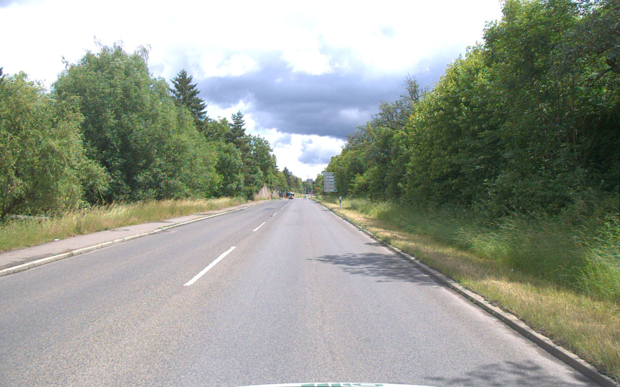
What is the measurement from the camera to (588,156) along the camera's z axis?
17041mm

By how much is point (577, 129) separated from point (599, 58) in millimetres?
5088

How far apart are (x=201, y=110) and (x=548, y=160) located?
5559 centimetres

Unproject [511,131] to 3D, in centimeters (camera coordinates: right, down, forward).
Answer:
(668, -192, 1773)

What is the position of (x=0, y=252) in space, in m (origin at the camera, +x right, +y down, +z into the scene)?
(-8.65, 1.62, 14.35)

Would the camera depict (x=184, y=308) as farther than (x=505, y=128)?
No

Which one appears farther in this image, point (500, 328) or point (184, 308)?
point (184, 308)

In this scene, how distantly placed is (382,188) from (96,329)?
38864 millimetres

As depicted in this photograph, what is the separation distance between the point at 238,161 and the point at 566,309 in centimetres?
5964

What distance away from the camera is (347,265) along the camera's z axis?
36.0ft

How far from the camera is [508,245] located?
1124 cm

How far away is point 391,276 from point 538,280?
2.56 meters

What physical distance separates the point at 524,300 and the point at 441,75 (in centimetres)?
1692

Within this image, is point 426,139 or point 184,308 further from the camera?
point 426,139

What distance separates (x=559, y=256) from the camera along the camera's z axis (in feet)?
31.2

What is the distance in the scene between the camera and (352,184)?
6531cm

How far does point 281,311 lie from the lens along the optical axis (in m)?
6.74

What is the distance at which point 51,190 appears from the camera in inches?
833

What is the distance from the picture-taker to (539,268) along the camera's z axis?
10039 millimetres

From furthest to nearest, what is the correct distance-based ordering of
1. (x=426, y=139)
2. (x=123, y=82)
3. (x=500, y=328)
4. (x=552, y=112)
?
(x=123, y=82) → (x=426, y=139) → (x=552, y=112) → (x=500, y=328)

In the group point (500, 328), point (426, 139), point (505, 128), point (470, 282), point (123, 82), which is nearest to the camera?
point (500, 328)

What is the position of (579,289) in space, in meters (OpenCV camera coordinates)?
(4.38, 1.57, 8.63)

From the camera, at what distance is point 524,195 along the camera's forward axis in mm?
15526
